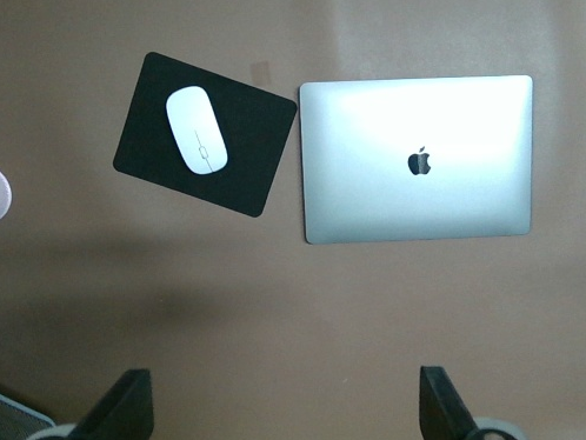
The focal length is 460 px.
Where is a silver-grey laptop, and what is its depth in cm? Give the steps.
Location: (413, 158)
Edge pixels: (303, 163), (531, 155)
Span in pixels = √((531 - 303)² + (163 - 155)²) = 228 px
Real span ≈ 30.1 cm
Distance from the camera = focal length · real span / span in pixels = 460 · 30.1 / 228 = 60.7 cm
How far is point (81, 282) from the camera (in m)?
0.618
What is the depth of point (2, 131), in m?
0.592
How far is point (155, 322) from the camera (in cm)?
62.6
